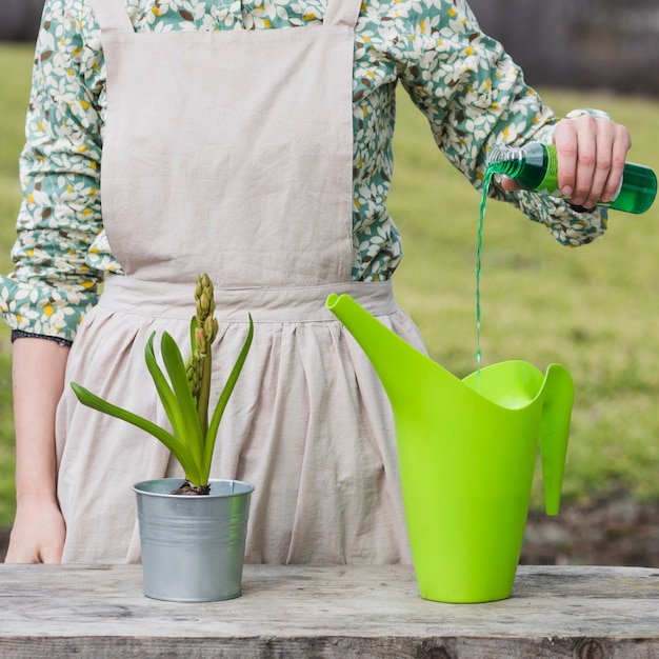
1. What's the range from the camera to the green bottle seen at 544,176? I need it in meters.
1.8 m
2. how far away is the galvanized metal pot seen at 193,539 from the camera in this shot
I need it in meters.
1.7 m
3. Which thing is bigger actually, the green bottle seen at 544,176 or the plastic watering can seen at 467,457?
the plastic watering can
4. If you measured the potted plant seen at 192,502 with a tape, what would you get along its longest side? I need it in meters.
0.3 m
5. how far away is the plastic watering can seen at 467,457 from the camera in this shot
I need it in meters.
1.7 m
